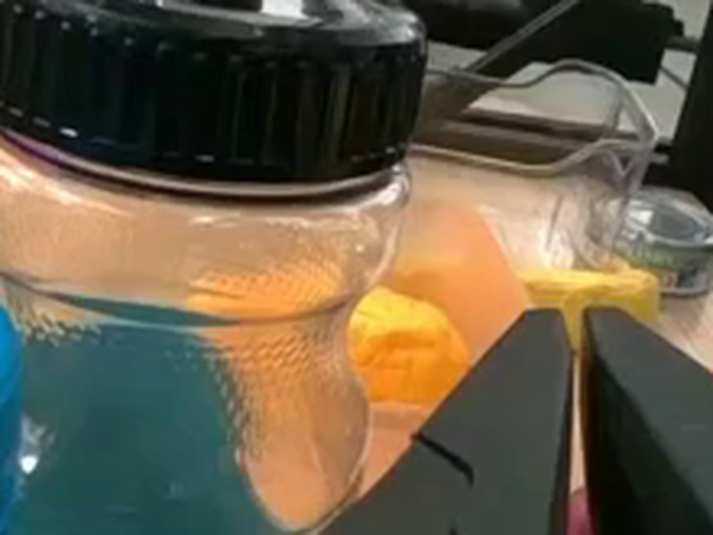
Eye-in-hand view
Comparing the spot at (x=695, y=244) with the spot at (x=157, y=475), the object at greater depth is the spot at (x=695, y=244).
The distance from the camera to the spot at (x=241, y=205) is 5.9 inches.
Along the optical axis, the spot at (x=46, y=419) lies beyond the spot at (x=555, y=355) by 2.7 inches.
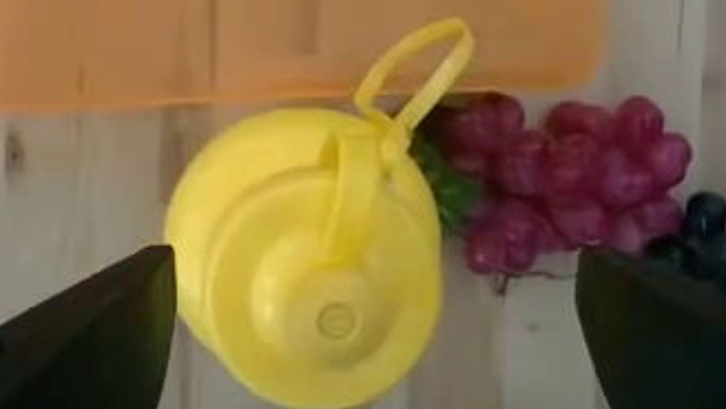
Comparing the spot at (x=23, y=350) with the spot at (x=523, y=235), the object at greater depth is the spot at (x=523, y=235).
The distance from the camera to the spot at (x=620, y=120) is 11.6 inches.
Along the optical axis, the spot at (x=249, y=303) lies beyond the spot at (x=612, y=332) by 1.2 inches.
